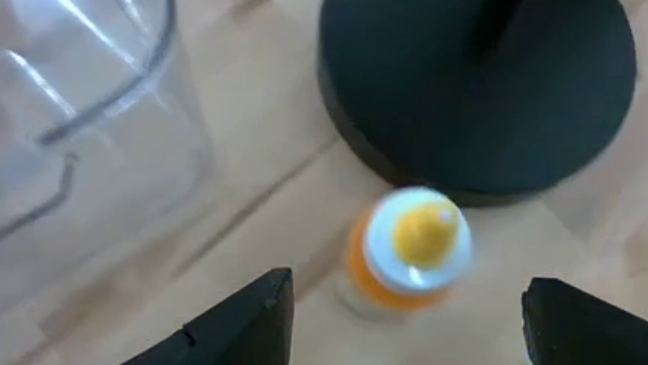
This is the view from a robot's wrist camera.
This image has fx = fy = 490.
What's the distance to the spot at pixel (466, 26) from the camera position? About 8.7 inches
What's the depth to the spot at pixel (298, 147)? About 9.1 inches
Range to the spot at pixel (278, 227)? About 8.7 inches
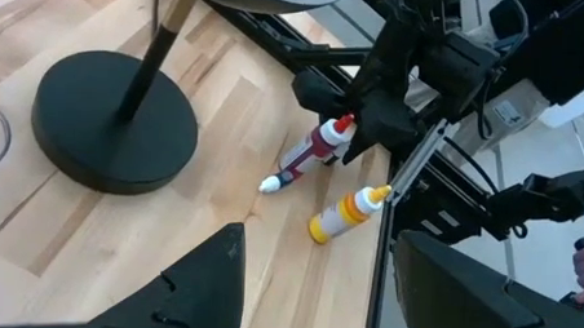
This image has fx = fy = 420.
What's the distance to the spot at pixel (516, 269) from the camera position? About 100.5 inches
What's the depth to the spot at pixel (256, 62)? About 23.9 inches
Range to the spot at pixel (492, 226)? About 29.8 inches
